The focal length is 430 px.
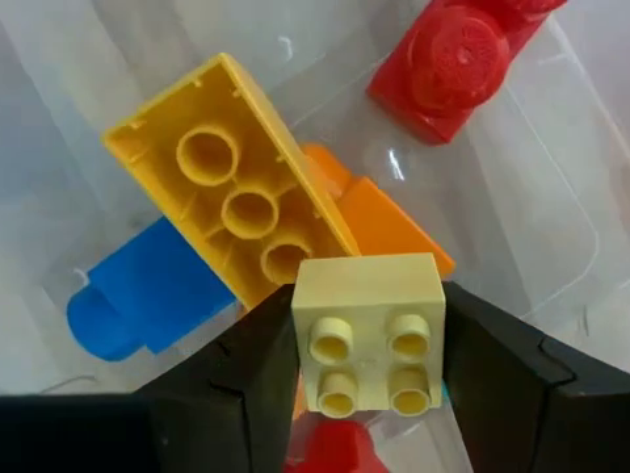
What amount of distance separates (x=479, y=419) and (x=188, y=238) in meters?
0.073

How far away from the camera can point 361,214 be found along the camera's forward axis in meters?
0.127

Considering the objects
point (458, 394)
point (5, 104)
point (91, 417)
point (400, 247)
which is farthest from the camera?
point (5, 104)

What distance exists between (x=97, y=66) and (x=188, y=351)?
0.349 feet

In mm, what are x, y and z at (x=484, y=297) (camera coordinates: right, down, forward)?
(66, 24, 162)

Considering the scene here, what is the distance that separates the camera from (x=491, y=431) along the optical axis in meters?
0.074

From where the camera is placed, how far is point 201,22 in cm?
14.4

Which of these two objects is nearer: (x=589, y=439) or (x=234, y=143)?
(x=589, y=439)

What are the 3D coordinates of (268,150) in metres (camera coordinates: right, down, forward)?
(-0.011, -0.020, 0.102)

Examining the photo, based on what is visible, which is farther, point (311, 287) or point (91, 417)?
point (311, 287)

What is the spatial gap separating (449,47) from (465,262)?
0.081 m

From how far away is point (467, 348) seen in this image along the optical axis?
8.1 centimetres

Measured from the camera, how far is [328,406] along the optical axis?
0.098 m

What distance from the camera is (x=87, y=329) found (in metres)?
0.135

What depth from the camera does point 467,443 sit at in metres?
0.085

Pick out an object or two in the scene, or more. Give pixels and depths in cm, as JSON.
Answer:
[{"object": "pale yellow square brick", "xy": [368, 334], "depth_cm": 8.9}, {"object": "long yellow brick", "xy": [231, 178], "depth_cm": 10.3}]

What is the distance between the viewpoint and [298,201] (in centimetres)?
10.6

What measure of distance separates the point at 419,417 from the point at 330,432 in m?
0.039
